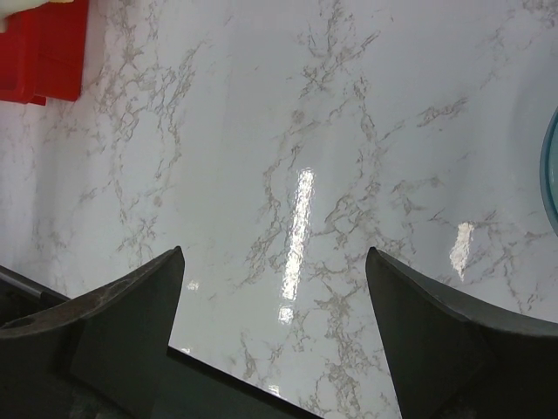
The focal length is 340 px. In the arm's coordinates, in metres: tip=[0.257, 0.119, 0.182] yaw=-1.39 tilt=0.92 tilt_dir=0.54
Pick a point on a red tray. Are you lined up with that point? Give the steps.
Red tray: at (44, 39)
Where the gripper would land if lowered straight down: (355, 228)
Gap right in the image ≈ -0.338 m
Gap up in the image ≈ 0.211 m
Image right, in the arm's axes = (cos(yaw), sin(yaw)) = (cos(-1.39), sin(-1.39)) = (0.180, -0.984)
Image up, in the arm's axes = (-sin(yaw), cos(yaw)) = (0.984, 0.180)
Move = gap right · image right + gap up · image up = -0.338 · (0.180, -0.984) + 0.211 · (0.984, 0.180) = (0.147, 0.371) m
Target = tip + move = (0.257, 0.119) + (0.147, 0.371) = (0.404, 0.490) m
Distance to move = √(0.147² + 0.371²) = 0.399 m
Lined up (within 0.02 m)? 0.399 ≥ 0.02, so no
